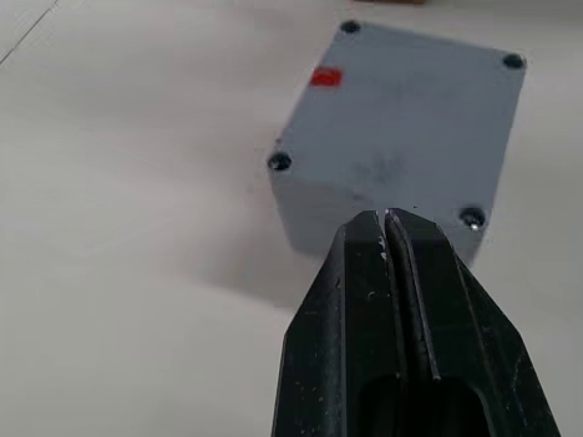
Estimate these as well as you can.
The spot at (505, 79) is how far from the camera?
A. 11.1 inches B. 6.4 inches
B. 6.4 inches
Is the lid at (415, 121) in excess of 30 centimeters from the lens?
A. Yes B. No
B. No
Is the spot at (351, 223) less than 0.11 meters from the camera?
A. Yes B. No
A. Yes
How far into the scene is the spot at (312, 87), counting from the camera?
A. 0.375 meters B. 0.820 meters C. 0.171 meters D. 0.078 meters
C. 0.171 meters
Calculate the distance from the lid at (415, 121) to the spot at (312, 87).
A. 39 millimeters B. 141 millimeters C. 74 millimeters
A. 39 millimeters
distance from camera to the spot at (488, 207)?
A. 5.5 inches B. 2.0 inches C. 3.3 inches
A. 5.5 inches
